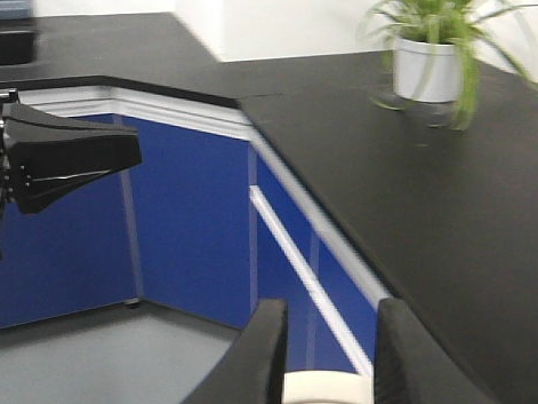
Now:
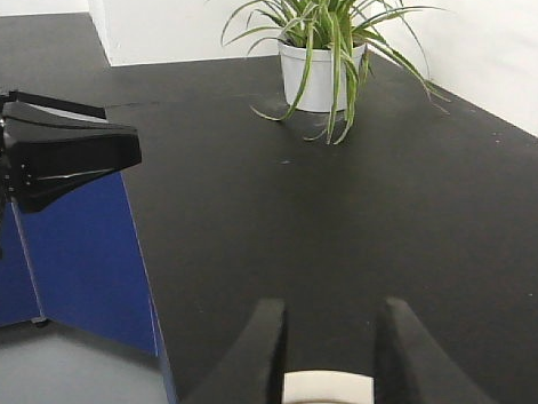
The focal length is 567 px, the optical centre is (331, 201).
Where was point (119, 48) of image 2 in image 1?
[233, 45]
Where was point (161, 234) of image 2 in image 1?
[349, 203]
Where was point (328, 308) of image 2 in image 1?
[525, 264]
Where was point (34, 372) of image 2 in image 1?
[136, 349]
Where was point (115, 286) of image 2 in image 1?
[220, 267]
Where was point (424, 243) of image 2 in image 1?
out of view
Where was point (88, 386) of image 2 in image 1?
[189, 362]
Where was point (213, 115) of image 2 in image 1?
[338, 104]
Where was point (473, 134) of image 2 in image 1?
out of view
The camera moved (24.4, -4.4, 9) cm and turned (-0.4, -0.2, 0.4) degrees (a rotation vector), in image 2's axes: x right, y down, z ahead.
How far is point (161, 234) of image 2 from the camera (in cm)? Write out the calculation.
In image 1: (349, 203)
Lens distortion: small
Without the rotation = (349, 203) rotated by (0.4, 0.2, -0.4) degrees = (351, 199)
Shift in x = 351 - 161 = 190 px
Pixels from centre = 351 - 331 = 20 px
Depth = (focal length * move right - pixels from centre * move ahead) / shift = (567 * 24.4 - 20 * 9) / 190 = (13834.8 - 180) / 190 = 13654.8 / 190 = 71.9 cm
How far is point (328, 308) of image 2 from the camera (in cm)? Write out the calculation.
In image 1: (525, 264)
Lens distortion: small
Without the rotation = (525, 264) rotated by (0.4, 0.2, -0.4) degrees = (527, 259)
Shift in x = 527 - 328 = 199 px
Pixels from centre = 527 - 331 = 196 px
Depth = (focal length * move right - pixels from centre * move ahead) / shift = (567 * 24.4 - 196 * 9) / 199 = (13834.8 - 1764) / 199 = 12070.8 / 199 = 60.7 cm
